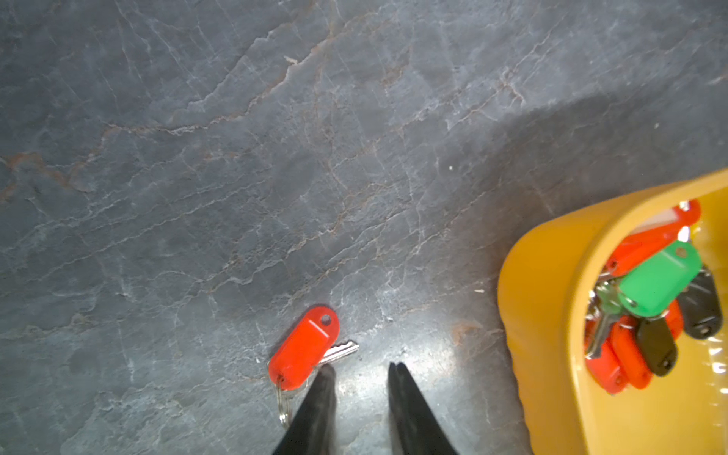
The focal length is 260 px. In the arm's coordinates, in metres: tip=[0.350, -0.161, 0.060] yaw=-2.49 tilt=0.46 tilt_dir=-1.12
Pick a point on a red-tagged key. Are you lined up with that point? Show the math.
Red-tagged key: pixel (314, 335)
Spot straight below the gripper: (352, 320)
Offset right in the picture ≈ -0.022 m
Offset up in the picture ≈ -0.006 m
Picture right, in the arm's axes = (cos(yaw), sin(yaw)) = (cos(-2.49), sin(-2.49)) = (-0.795, -0.606)
Picture up, in the arm's axes = (-sin(yaw), cos(yaw)) = (0.606, -0.795)
Move = offset right × picture right + offset up × picture up = -0.022 × (-0.795, -0.606) + (-0.006) × (0.606, -0.795) = (0.014, 0.018) m
New position = tip + move = (0.350, -0.161) + (0.014, 0.018) = (0.364, -0.143) m
Distance to move = √(0.014² + 0.018²) = 0.023 m
Lined up (within 0.02 m)? 0.023 ≥ 0.02, so no
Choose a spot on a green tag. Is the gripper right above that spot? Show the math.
Green tag: pixel (661, 277)
Spot straight below the gripper: (352, 320)
Offset right in the picture ≈ 0.173 m
Offset up in the picture ≈ 0.024 m
Picture right, in the arm's axes = (cos(yaw), sin(yaw)) = (cos(-2.49), sin(-2.49)) = (-0.795, -0.606)
Picture up, in the arm's axes = (-sin(yaw), cos(yaw)) = (0.606, -0.795)
Move = offset right × picture right + offset up × picture up = 0.173 × (-0.795, -0.606) + 0.024 × (0.606, -0.795) = (-0.123, -0.124) m
New position = tip + move = (0.350, -0.161) + (-0.123, -0.124) = (0.227, -0.285) m
Distance to move = √((-0.123)² + (-0.124)²) = 0.175 m
Lined up (within 0.02 m)? 0.175 ≥ 0.02, so no
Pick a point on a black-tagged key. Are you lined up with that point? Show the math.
Black-tagged key: pixel (656, 343)
Spot straight below the gripper: (352, 320)
Offset right in the picture ≈ 0.178 m
Offset up in the picture ≈ -0.014 m
Picture right, in the arm's axes = (cos(yaw), sin(yaw)) = (cos(-2.49), sin(-2.49)) = (-0.795, -0.606)
Picture up, in the arm's axes = (-sin(yaw), cos(yaw)) = (0.606, -0.795)
Move = offset right × picture right + offset up × picture up = 0.178 × (-0.795, -0.606) + (-0.014) × (0.606, -0.795) = (-0.150, -0.097) m
New position = tip + move = (0.350, -0.161) + (-0.150, -0.097) = (0.200, -0.258) m
Distance to move = √((-0.150)² + (-0.097)²) = 0.179 m
Lined up (within 0.02 m)? 0.179 ≥ 0.02, so no
